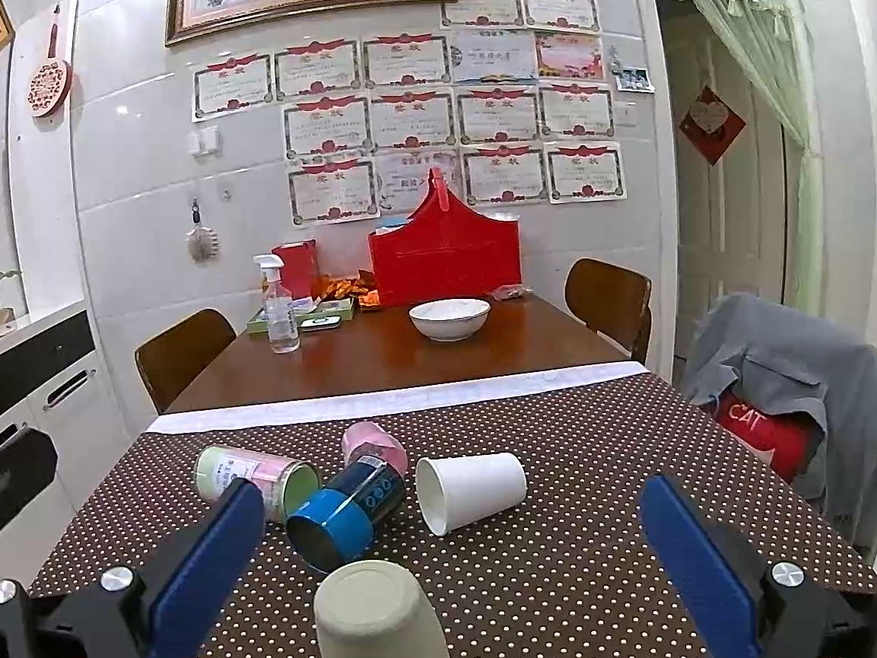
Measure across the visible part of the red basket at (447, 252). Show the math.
Real size ~ 42.3 cm
Edge pixels: (369, 243), (517, 225)
Apparent size = sqrt((517 - 369)**2 + (243 - 225)**2) = 149 px
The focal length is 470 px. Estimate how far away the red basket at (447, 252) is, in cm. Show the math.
Depth = focal length * real size / apparent size = 470 * 42.3 / 149 = 133.4 cm
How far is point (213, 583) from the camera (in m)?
0.081
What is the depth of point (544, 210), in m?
1.500
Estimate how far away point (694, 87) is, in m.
2.039
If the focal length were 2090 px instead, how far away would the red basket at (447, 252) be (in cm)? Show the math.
Depth = focal length * real size / apparent size = 2090 * 42.3 / 149 = 593.3 cm
